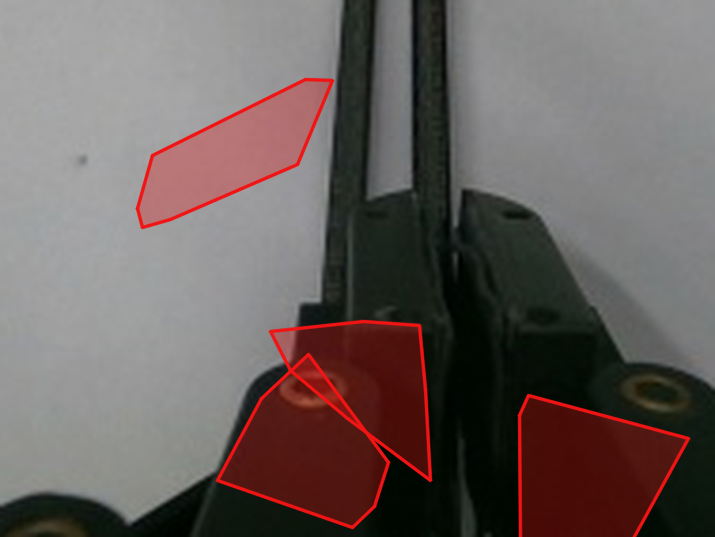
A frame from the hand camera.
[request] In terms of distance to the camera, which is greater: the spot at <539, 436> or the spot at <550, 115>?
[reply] The spot at <550, 115>
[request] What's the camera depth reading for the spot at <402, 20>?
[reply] 0.122 meters
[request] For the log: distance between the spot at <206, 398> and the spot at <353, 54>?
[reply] 0.052 meters
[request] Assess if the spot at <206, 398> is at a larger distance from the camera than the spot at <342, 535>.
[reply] Yes
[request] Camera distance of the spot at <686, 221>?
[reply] 0.114 meters
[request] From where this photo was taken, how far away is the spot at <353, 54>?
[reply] 0.117 meters
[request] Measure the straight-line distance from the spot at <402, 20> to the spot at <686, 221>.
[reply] 0.050 meters
